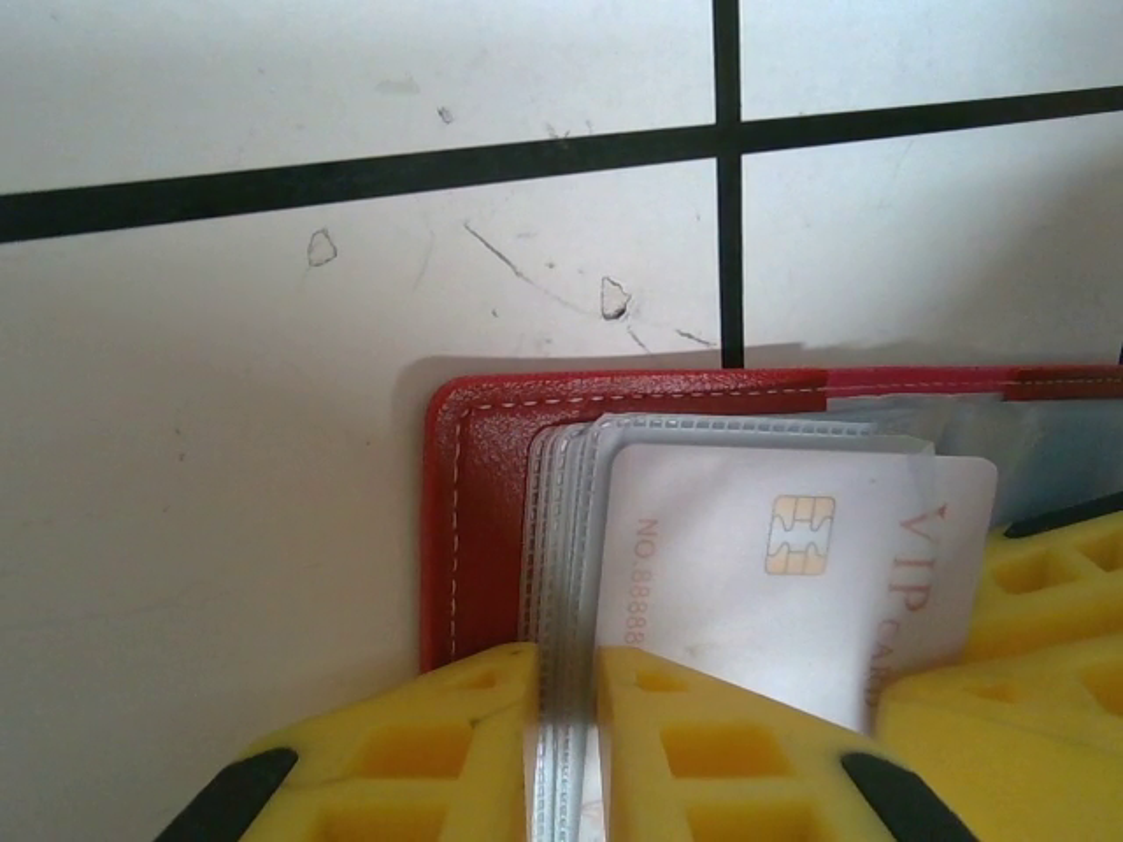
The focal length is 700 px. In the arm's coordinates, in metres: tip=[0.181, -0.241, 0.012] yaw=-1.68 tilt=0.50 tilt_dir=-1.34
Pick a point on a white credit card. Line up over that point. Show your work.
White credit card: at (755, 546)
Spot straight below the gripper: (568, 677)
Offset right in the picture ≈ 0.024 m
Offset up in the picture ≈ 0.017 m
Picture right, in the arm's axes = (cos(yaw), sin(yaw)) = (cos(-1.68), sin(-1.68)) = (-0.109, -0.994)
Picture up, in the arm's axes = (-sin(yaw), cos(yaw)) = (0.994, -0.109)
Move = offset right * picture right + offset up * picture up = 0.024 * (-0.109, -0.994) + 0.017 * (0.994, -0.109) = (0.014, -0.026) m
Goal = tip + move = (0.181, -0.241) + (0.014, -0.026) = (0.195, -0.267) m
Length of the move = sqrt(0.014^2 + (-0.026)^2) = 0.030 m
Lined up before the move (within 0.02 m)? 0.030 >= 0.02, so no
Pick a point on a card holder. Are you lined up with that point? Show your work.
Card holder: at (471, 528)
Spot straight below the gripper: (568, 677)
Offset right in the picture ≈ -0.012 m
Offset up in the picture ≈ 0.023 m
Picture right, in the arm's axes = (cos(yaw), sin(yaw)) = (cos(-1.68), sin(-1.68)) = (-0.109, -0.994)
Picture up, in the arm's axes = (-sin(yaw), cos(yaw)) = (0.994, -0.109)
Move = offset right * picture right + offset up * picture up = -0.012 * (-0.109, -0.994) + 0.023 * (0.994, -0.109) = (0.024, 0.009) m
Goal = tip + move = (0.181, -0.241) + (0.024, 0.009) = (0.205, -0.232) m
Length of the move = sqrt(0.024^2 + 0.009^2) = 0.026 m
Lined up (within 0.02 m)? 0.026 >= 0.02, so no
